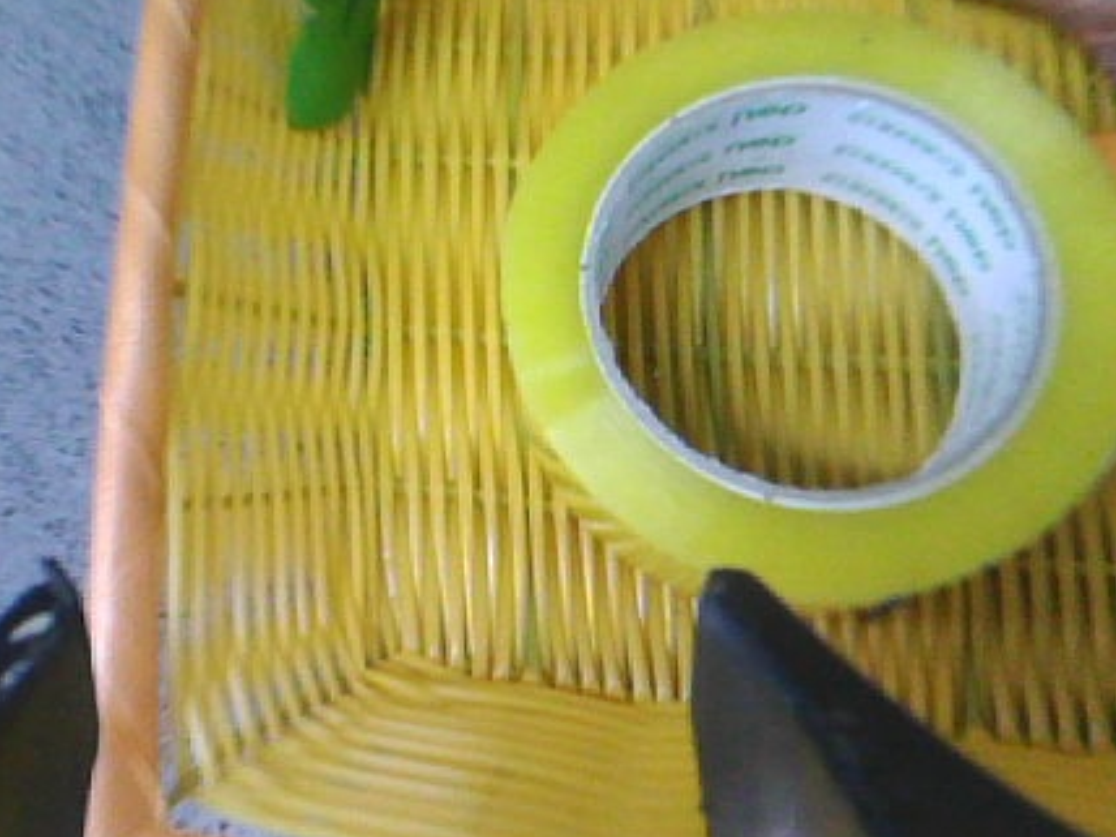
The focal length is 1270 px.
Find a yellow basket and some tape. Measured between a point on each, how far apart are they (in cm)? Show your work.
Yellow basket: at (381, 647), depth ≈ 26.9 cm
Tape: at (874, 113), depth ≈ 24.3 cm
Offset in the image plane ≈ 14.3 cm
Depth offset = 26.9 − 24.3 = 2.6 cm
Straight-line distance = √(offset in the image plane² + depth offset²) = √(14.3² + 2.6²) = 14.5 cm
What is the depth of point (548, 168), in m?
0.248
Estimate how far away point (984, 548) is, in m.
0.213
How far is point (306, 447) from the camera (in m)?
0.272
